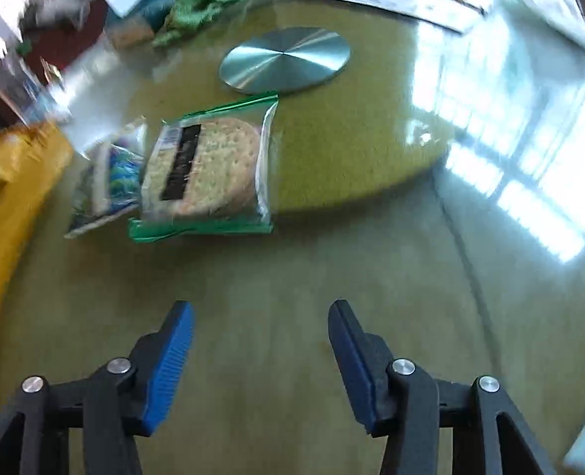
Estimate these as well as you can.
The blue-and-white packet at (108,182) is how far from the surface at (298,319) (centimetres)?
=> 14.9 cm.
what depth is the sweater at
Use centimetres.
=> I can't find the sweater in this picture.
